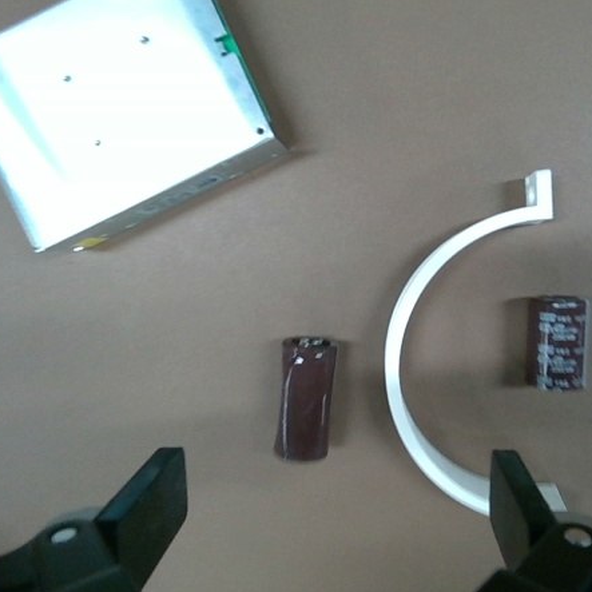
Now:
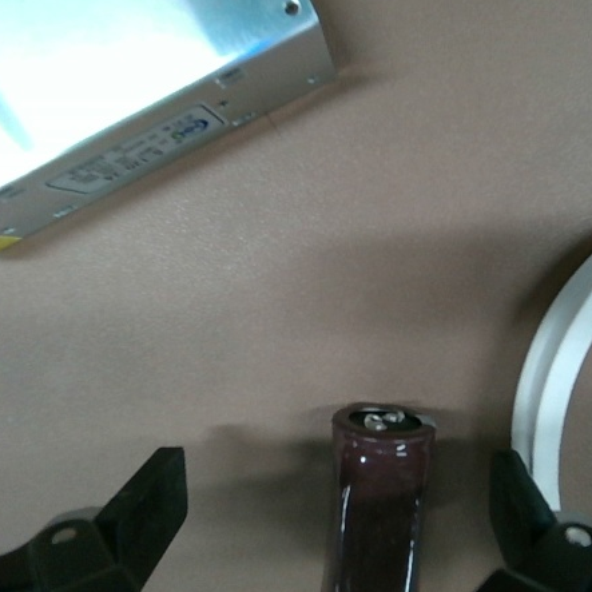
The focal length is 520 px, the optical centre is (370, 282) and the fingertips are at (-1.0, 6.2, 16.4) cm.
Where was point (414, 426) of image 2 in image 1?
[326, 346]
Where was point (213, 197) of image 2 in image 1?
[218, 217]
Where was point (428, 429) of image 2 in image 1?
[333, 348]
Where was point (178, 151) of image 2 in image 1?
[199, 192]
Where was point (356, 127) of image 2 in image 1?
[300, 180]
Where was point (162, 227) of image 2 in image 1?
[189, 234]
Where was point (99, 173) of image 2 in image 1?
[155, 206]
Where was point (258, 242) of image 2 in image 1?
[243, 244]
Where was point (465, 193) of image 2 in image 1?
[360, 218]
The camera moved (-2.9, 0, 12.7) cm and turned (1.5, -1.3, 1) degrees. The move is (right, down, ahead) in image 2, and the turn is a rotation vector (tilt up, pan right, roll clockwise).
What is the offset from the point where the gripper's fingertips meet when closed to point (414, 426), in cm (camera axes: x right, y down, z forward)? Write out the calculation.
Match in image 1: (326, 346)
Lens distortion: small
Without the rotation = (326, 346) rotated by (-1.5, 1.3, -1) degrees = (339, 360)
Shift in x = 339 − 414 = -75 px
Pixels from centre = 339 − 370 = -31 px
Depth = (focal length × move right − pixels from centre × move ahead) / shift = (520 × (-2.9) − (-31) × 12.7) / (-75) = (-1508 − (-393.7)) / (-75) = -1114.3 / (-75) = 14.9 cm
Right of the camera = (x − centre x) × depth / focal length = (414 − 370) × 14.9 / 520 = 1.3 cm
Down from the camera = (y − centre y) × depth / focal length = (426 − 282) × 14.9 / 520 = 4.1 cm
From the fingertips = (right, down, depth) − fingertips = (1.3, 4.1, 14.9) − (-1.0, 6.2, 16.4) = (2.3, -2.1, -1.5) cm
Between the fingers? no
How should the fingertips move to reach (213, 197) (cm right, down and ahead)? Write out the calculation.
Match in image 1: (218, 217)
Lens distortion: small
Without the rotation = (218, 217) rotated by (-1.5, 1.3, -1) degrees = (230, 234)
Shift in y = 234 − 197 = 37 px
Pixels from centre = 234 − 282 = -48 px
Depth = (focal length × move down − pixels from centre × move ahead) / shift = (520 × 0 − (-48) × 12.7) / 37 = (0 − (-609.6)) / 37 = 609.6 / 37 = 16.5 cm
Right of the camera = (x − centre x) × depth / focal length = (213 − 370) × 16.5 / 520 = -5.0 cm
Down from the camera = (y − centre y) × depth / focal length = (197 − 282) × 16.5 / 520 = -2.7 cm
From the fingertips = (right, down, depth) − fingertips = (-5.0, -2.7, 16.5) − (-1.0, 6.2, 16.4) = (-4.0, -8.9, 0.1) cm
Between the fingers? no
